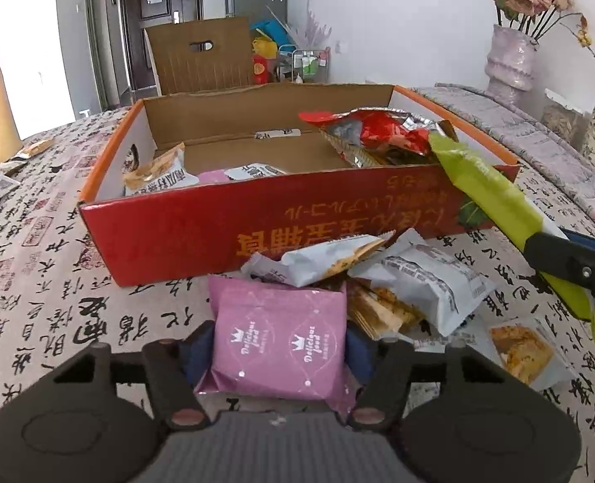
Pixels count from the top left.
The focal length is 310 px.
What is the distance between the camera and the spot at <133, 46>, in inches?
123.7 in
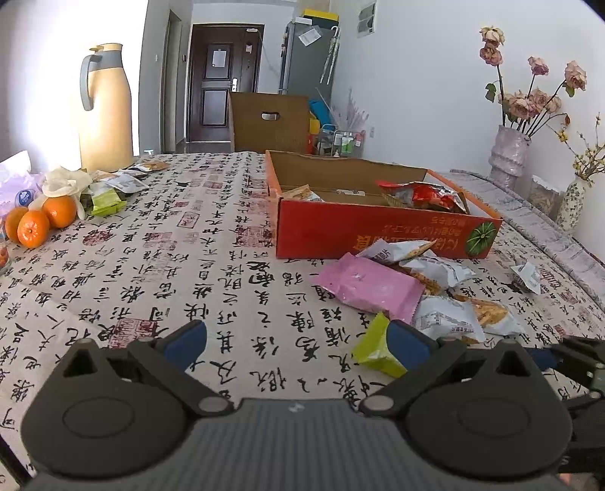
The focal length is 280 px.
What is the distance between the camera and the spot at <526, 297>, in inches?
11.3 in
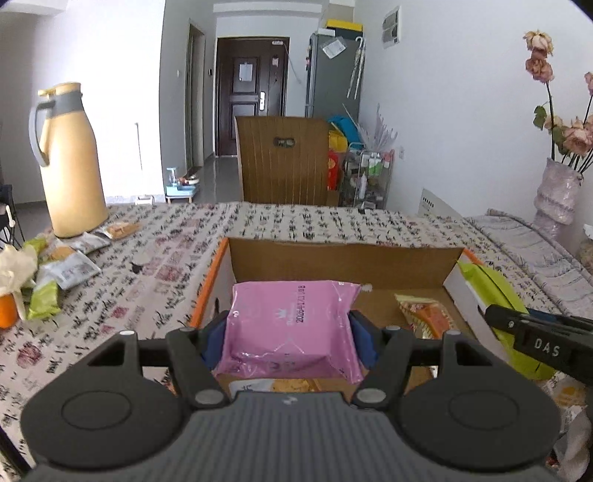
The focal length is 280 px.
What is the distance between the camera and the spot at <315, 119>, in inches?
42.3 in
